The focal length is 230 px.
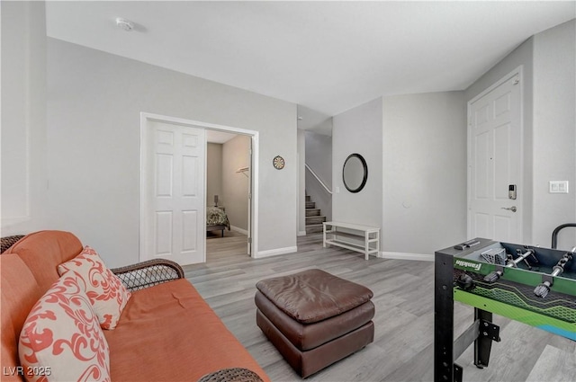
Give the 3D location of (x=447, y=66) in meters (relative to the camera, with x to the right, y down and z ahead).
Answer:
(2.11, -1.64, 2.99)

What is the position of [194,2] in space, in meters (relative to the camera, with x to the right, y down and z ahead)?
(-0.81, -1.65, 1.98)

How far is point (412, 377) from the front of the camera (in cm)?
139

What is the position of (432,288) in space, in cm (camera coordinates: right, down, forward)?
(169, 115, 265)

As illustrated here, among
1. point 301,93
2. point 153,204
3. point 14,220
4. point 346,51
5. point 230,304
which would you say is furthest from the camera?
point 301,93

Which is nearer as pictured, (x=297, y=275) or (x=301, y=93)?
(x=297, y=275)

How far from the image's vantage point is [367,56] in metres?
2.76

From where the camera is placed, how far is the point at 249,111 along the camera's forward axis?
379cm

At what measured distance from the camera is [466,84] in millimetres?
3461

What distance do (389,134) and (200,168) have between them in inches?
128

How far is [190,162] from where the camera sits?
3475 mm

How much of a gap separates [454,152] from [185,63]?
4211mm

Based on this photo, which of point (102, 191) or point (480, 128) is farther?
point (480, 128)

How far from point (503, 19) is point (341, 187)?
3.26 m

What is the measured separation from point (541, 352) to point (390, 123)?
3316mm

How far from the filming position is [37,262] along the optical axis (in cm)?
92

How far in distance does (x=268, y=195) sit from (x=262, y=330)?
2.48m

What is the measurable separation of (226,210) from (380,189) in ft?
15.7

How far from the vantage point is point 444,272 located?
3.85ft

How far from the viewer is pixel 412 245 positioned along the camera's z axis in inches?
152

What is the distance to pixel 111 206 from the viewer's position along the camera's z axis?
273 centimetres

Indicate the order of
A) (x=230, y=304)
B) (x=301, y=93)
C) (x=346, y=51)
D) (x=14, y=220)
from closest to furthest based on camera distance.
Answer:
(x=14, y=220), (x=230, y=304), (x=346, y=51), (x=301, y=93)

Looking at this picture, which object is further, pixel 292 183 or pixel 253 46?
pixel 292 183
